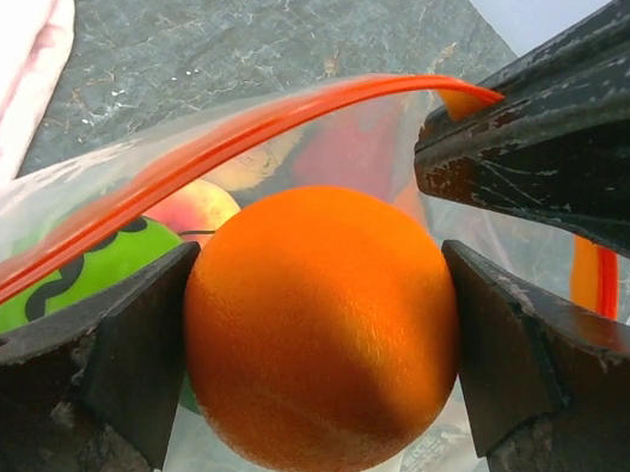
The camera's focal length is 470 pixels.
Should the end effector go left or right so it's aligned with the pink cloth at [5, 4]? Use a full sentence.
Answer: Horizontally, the pink cloth is offset from the gripper to the left.
What lateral offset separates the orange fruit at [322, 320] from the gripper's fingertips in centimeters? Use a full sentence.
Answer: To line the gripper up with the orange fruit at [322, 320], it needs to move 0.1 cm right.
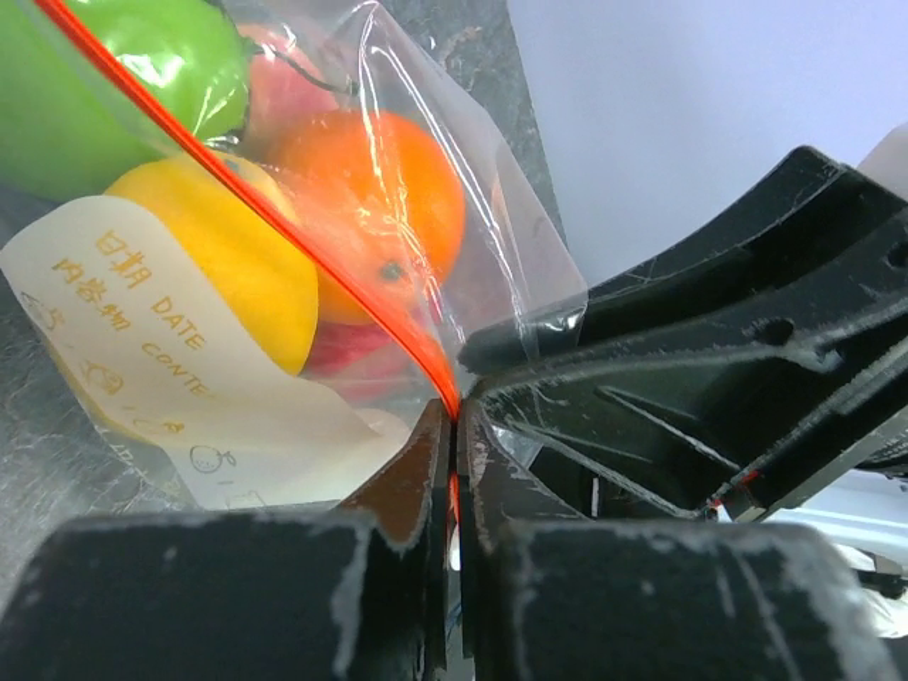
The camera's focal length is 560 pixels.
Should the end effector go left or right so it's aligned with the yellow fruit at [263, 277]? Use a full sentence.
Answer: Horizontally, the yellow fruit at [263, 277] is offset from the gripper to the left.
What lateral offset separates the green fruit at [74, 134] from the gripper's fingertips in centimeters? Use a full sentence.
Answer: To line the gripper up with the green fruit at [74, 134], it needs to move 10.9 cm left.
